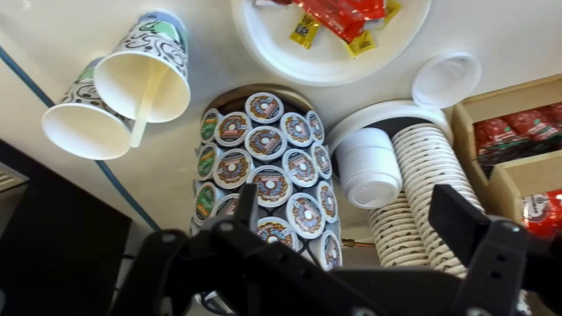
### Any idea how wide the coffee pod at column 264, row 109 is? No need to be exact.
51 mm

